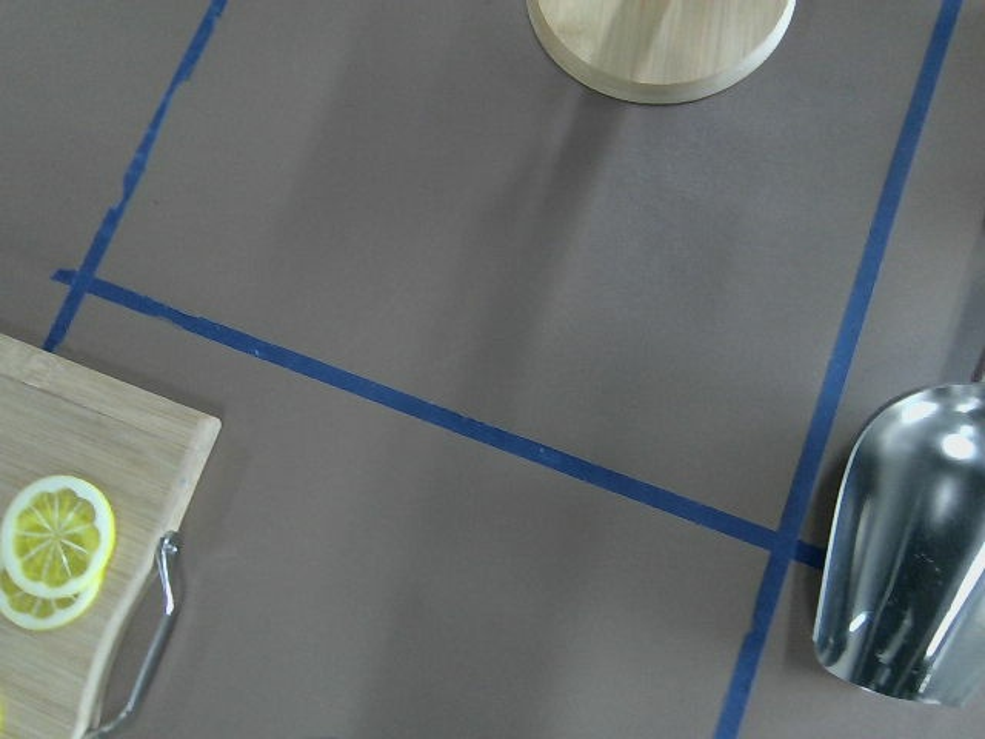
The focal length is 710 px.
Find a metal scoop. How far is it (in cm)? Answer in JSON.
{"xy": [901, 611], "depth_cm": 31.4}
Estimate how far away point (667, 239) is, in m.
0.377
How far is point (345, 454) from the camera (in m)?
0.369
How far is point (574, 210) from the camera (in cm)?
38.4
